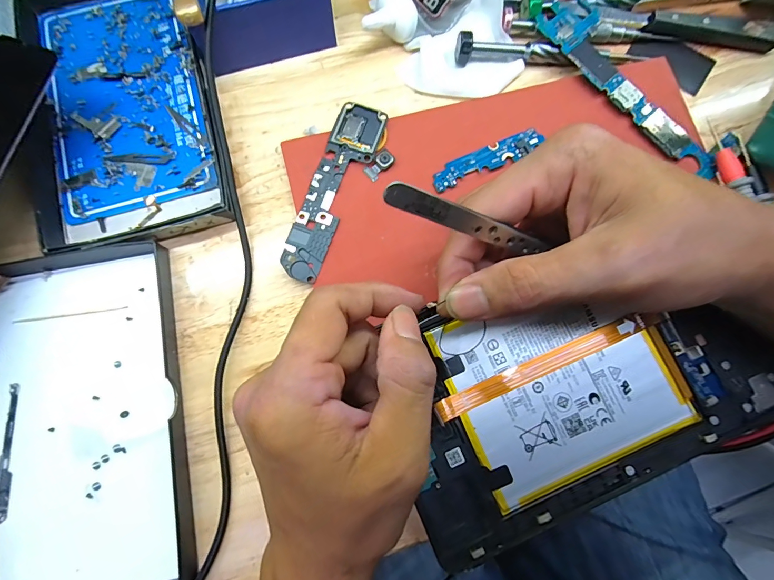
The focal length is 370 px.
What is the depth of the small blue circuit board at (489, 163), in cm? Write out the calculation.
Opposite edges: (433, 182), (543, 135)
True size: about 7.1 cm
Apparent size = sqrt((543 - 433)^2 + (182 - 135)^2) = 120 px
Depth = focal length * true size / apparent size = 370 * 7.1 / 120 = 21.9 cm
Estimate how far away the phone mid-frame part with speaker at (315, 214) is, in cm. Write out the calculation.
Opposite edges: (369, 108), (297, 281)
True size: about 10.8 cm
Apparent size = sqrt((369 - 297)^2 + (281 - 108)^2) = 187 px
Depth = focal length * true size / apparent size = 370 * 10.8 / 187 = 21.4 cm
